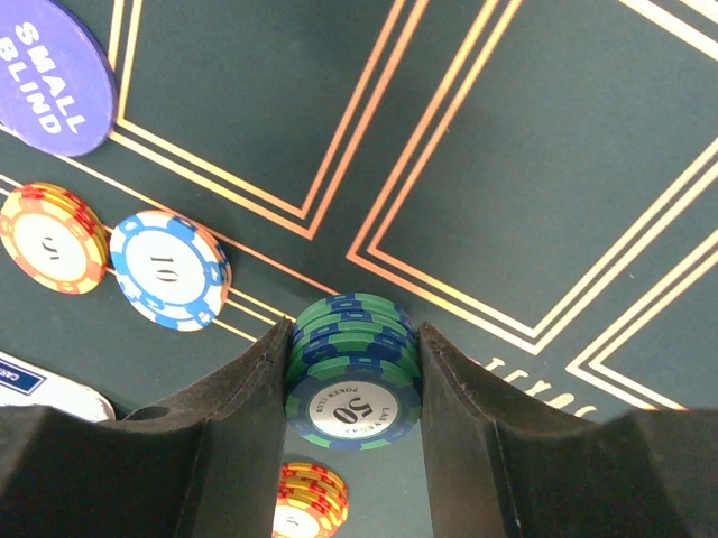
Which object, the spot at <651, 121> or the spot at <25, 188>, has more distance to the camera?
Answer:
The spot at <25, 188>
If I'm looking through this camera, how far away is the orange chip @ <51, 239>?
Answer:
15.8 cm
What distance separates the spot at <158, 303> from the spot at <189, 137>?
Answer:
5.9 cm
dist the orange chip @ <51, 239> to the spot at <181, 81>?
Answer:
7.9 cm
What's the spatial distance between the spot at <25, 188> and the spot at <651, 121>?
Answer:
20.2 cm
Estimate how far the spot at <394, 249> lies from the spot at <77, 234> in the physical scene.
Answer:
11.2 cm
Can you tell how far the spot at <77, 234> is from the camera?
Answer:
15.5 cm
